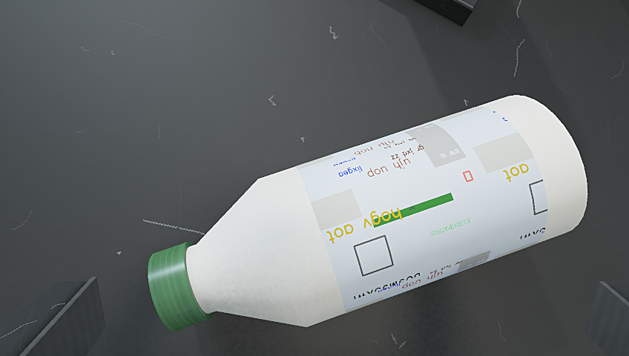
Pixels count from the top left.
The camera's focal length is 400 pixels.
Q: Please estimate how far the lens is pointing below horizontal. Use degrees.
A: 79
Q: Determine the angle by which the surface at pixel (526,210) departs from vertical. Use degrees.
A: 61
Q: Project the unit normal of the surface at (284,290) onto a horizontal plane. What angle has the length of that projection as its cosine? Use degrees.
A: 51
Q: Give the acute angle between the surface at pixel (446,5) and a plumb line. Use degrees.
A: 0
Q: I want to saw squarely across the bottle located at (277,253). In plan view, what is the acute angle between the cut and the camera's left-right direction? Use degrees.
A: 66
